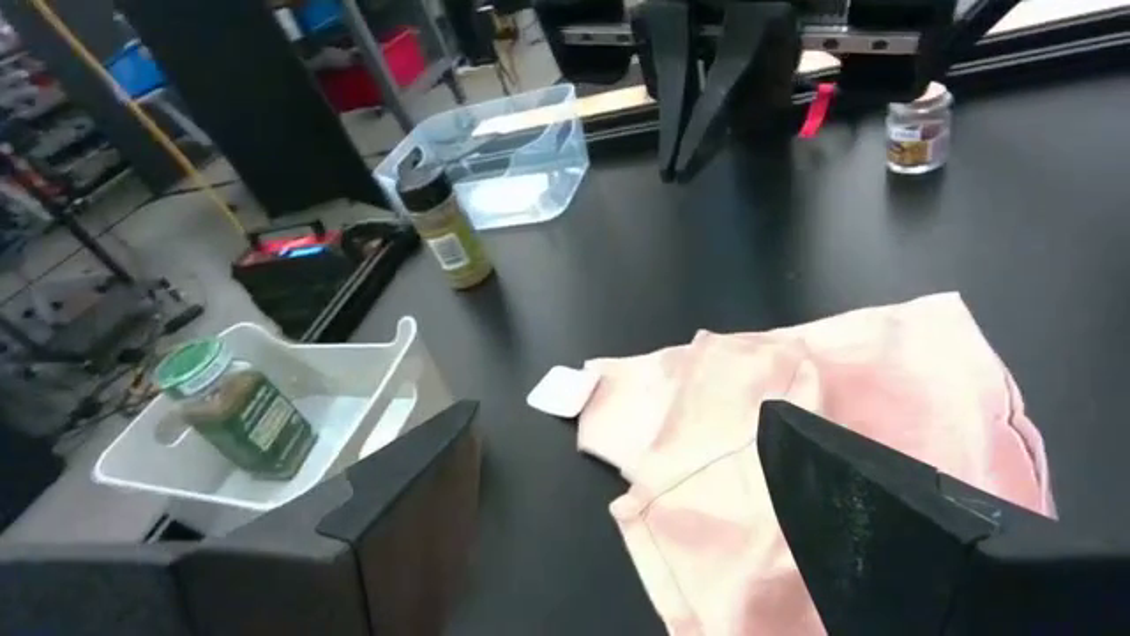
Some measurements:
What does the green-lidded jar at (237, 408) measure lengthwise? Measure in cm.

11.3 centimeters

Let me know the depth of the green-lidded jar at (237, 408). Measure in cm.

36.5 centimeters

